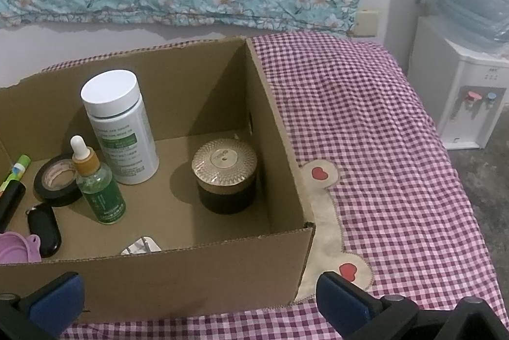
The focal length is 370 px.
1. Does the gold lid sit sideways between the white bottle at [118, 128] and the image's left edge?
no
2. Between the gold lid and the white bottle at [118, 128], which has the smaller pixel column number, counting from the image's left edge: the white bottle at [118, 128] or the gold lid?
the white bottle
